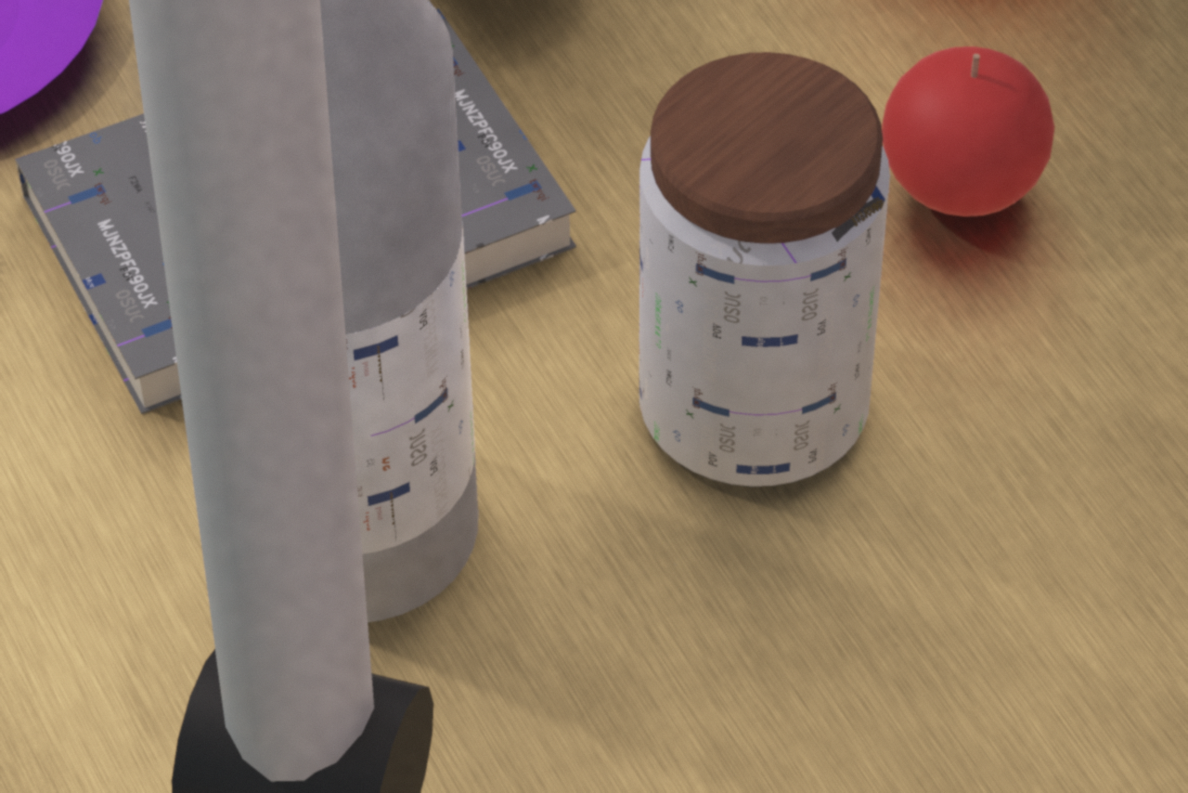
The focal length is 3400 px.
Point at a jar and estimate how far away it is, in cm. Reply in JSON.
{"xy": [760, 267], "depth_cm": 111.9}
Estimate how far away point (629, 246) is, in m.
1.291
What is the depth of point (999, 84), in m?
1.262
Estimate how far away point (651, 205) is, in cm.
113.5
